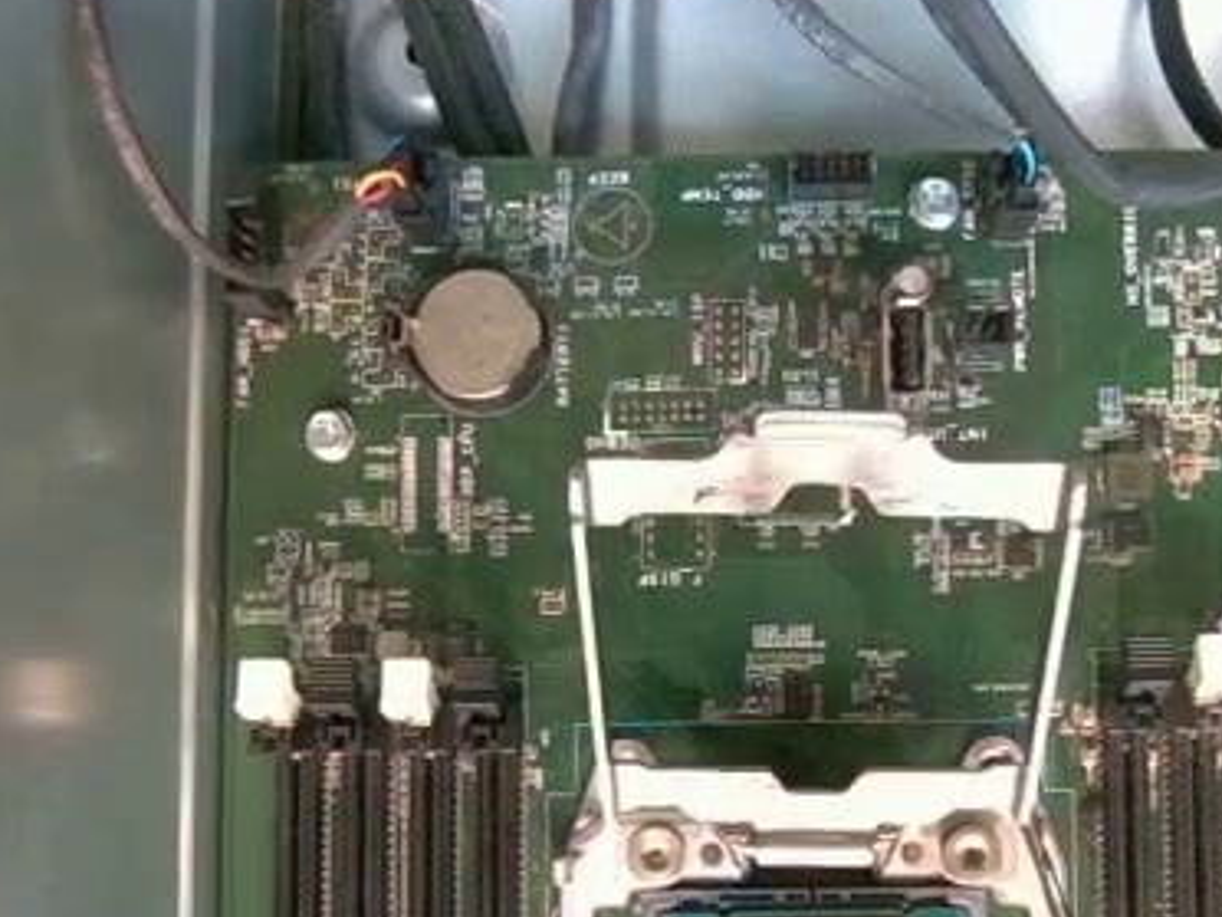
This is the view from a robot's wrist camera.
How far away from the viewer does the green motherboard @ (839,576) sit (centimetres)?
20.1 centimetres.

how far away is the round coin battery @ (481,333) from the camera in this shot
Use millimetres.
198 millimetres.

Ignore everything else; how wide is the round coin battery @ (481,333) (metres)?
0.021 metres.

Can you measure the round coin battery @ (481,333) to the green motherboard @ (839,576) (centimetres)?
6.6 centimetres.

